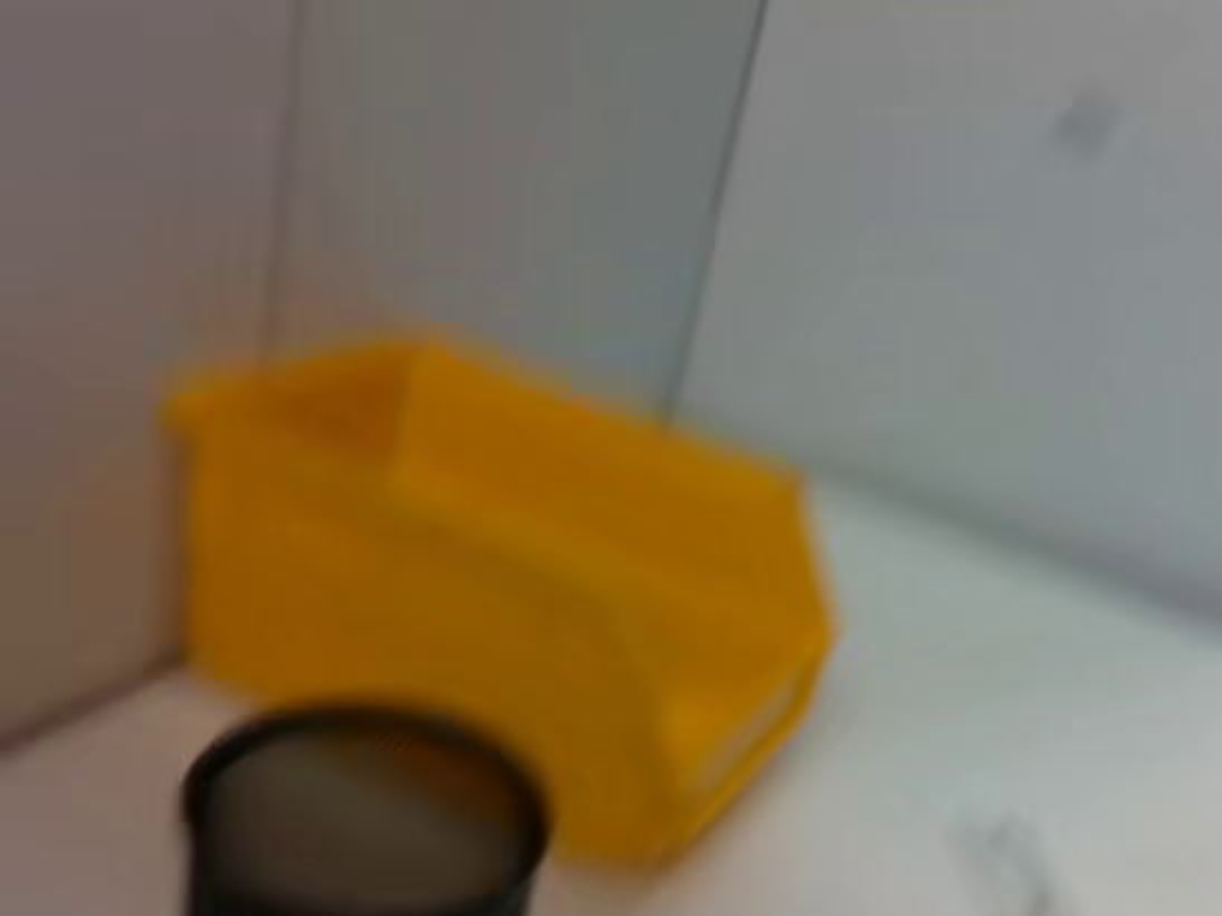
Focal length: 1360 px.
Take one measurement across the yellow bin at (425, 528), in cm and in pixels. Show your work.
Real size ≈ 24.8 cm
Edge pixels: (187, 476), (806, 710)
Apparent size = sqrt((806 - 187)^2 + (710 - 476)^2) = 662 px
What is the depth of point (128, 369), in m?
0.452
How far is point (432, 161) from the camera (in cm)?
57.0
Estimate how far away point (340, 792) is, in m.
0.355
